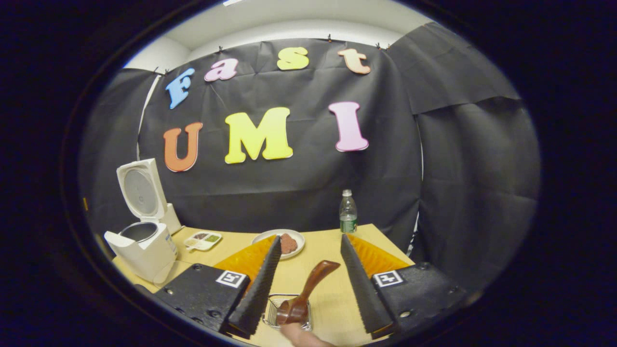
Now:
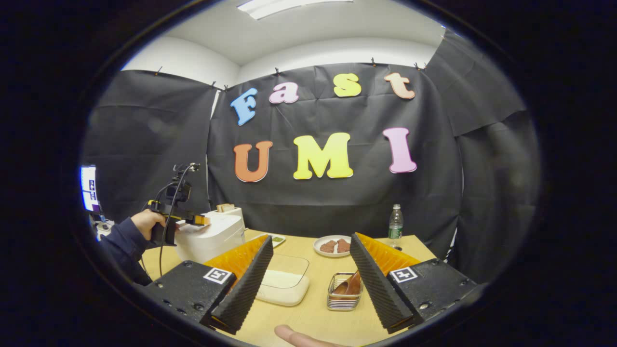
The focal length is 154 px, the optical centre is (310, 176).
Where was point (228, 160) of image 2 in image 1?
[158, 148]
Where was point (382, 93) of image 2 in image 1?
[332, 67]
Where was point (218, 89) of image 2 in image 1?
[158, 74]
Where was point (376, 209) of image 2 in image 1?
[322, 195]
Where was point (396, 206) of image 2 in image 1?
[346, 192]
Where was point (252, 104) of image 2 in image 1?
[187, 84]
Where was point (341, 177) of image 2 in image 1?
[279, 158]
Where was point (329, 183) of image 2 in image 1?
[266, 166]
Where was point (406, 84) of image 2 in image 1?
[361, 59]
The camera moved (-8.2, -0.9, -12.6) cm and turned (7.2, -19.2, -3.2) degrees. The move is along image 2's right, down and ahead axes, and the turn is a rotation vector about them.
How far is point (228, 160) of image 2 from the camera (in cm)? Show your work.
Match in image 1: (158, 148)
Lens distortion: too large to triangulate
Depth by eye ≈ 104.4 cm
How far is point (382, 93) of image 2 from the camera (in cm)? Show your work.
Match in image 1: (332, 67)
Lens distortion: too large to triangulate
Depth by eye ≈ 84.1 cm
